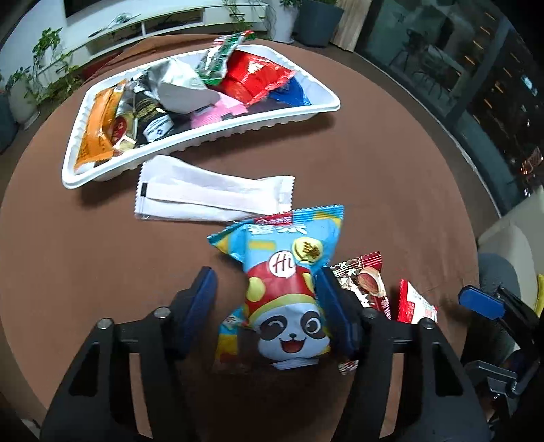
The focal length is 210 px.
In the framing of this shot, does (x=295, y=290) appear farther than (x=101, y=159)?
No

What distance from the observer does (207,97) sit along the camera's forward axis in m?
0.16

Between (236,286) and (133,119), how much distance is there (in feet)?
0.62

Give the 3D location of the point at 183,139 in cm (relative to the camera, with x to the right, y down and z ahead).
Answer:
(-6.6, -6.3, 15.1)

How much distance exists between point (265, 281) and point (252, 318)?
0.02 metres

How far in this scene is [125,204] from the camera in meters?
0.15

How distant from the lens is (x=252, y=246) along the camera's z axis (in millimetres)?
111

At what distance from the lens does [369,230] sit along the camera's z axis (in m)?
0.17

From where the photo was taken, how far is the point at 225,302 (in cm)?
13.3

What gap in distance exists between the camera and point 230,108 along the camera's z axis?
0.18 m

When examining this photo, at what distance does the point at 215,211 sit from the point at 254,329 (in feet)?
0.28

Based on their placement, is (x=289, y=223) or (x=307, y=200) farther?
(x=307, y=200)

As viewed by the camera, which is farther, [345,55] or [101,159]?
[345,55]

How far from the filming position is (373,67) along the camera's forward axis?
1.78 m

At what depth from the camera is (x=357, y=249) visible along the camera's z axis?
16.3 centimetres

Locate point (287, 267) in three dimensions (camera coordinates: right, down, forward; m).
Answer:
(0.011, 0.025, 0.102)

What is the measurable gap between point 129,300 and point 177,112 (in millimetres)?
164

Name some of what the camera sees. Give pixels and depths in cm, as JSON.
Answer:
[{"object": "brown peanut packet", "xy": [369, 283], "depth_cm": 12.5}, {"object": "white tray", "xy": [205, 132], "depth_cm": 15.7}, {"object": "blue panda snack bag", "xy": [285, 292], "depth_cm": 9.3}, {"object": "white packet", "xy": [210, 194], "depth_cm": 14.7}]
